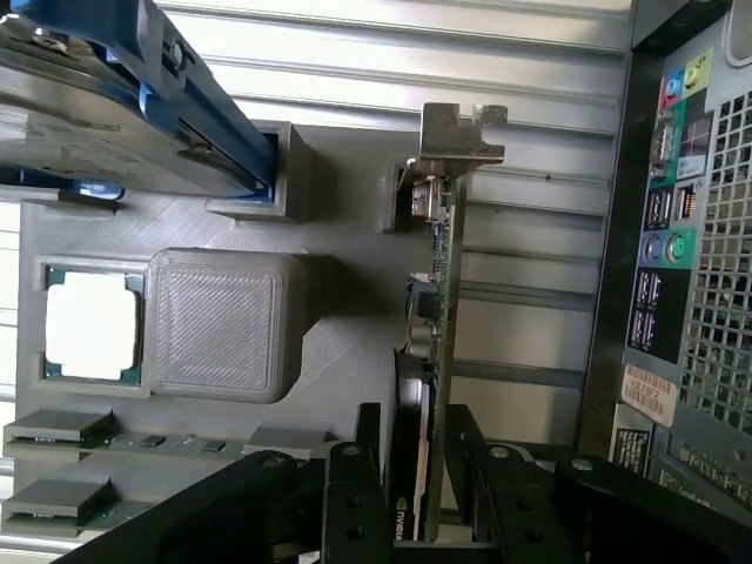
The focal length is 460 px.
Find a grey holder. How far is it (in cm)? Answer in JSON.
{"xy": [225, 324], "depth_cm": 8.4}
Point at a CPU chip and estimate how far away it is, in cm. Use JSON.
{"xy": [91, 327], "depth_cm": 21.3}
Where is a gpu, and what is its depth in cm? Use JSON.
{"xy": [436, 294], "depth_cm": 15.5}
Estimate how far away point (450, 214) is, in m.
0.143
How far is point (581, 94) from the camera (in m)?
0.226
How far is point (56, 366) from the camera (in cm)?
21.7
